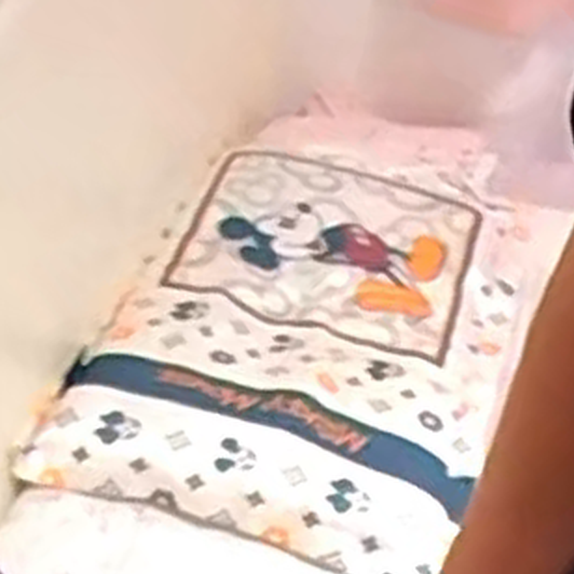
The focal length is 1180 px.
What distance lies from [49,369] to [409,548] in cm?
48.1

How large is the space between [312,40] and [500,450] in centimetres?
140.0

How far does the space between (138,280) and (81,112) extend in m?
0.221

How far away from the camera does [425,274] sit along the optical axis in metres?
1.489

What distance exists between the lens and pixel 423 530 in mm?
1158

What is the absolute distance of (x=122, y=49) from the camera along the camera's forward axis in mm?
1355

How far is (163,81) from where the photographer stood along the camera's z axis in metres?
1.493

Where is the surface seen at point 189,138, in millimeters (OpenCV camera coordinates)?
(-133, -201, 1610)

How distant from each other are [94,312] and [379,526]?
0.488 meters

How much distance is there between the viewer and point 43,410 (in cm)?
121.9

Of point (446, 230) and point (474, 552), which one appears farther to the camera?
point (446, 230)

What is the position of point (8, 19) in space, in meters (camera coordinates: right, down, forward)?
(-0.244, -0.234, 1.035)

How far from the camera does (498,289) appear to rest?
1515 millimetres

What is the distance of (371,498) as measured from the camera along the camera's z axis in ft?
3.831

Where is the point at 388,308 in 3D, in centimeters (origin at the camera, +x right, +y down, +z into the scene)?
(12.2, 2.6, 143.0)

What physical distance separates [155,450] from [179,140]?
1.807 ft

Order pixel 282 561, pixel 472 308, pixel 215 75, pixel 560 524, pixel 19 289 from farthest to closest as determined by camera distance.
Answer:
pixel 215 75
pixel 472 308
pixel 19 289
pixel 282 561
pixel 560 524

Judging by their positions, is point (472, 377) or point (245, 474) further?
point (472, 377)

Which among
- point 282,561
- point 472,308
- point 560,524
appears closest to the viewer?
point 560,524

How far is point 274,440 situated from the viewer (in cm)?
118.0

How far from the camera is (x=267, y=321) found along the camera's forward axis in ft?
4.476

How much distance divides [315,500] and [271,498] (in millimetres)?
44

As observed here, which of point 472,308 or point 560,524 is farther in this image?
point 472,308
